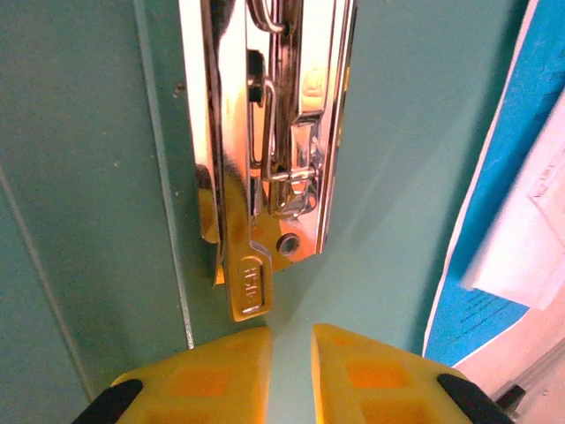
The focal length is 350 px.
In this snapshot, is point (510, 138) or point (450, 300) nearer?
point (510, 138)

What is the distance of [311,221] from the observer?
0.08 meters

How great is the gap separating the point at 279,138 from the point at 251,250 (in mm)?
23

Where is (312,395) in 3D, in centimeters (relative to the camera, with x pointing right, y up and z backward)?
(1.1, -6.6, -12.4)

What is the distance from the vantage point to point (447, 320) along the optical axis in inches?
6.39

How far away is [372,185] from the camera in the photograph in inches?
3.49

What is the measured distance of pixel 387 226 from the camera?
0.10 meters

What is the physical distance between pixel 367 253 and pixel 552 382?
2.170ft

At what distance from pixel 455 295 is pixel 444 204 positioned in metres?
0.06

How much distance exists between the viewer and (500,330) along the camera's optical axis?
0.23m

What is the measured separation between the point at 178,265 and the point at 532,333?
1.121 feet

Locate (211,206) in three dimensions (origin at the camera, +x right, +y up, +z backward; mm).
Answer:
(-13, 1, -63)

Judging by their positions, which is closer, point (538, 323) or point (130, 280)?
point (130, 280)

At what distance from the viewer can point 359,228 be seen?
94 mm

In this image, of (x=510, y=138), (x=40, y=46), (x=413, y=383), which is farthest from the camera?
(x=510, y=138)

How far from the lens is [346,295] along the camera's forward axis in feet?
0.35

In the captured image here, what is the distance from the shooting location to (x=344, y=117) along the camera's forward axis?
0.07 metres

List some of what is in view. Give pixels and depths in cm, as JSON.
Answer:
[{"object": "folder", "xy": [393, 177], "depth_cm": 9.2}]
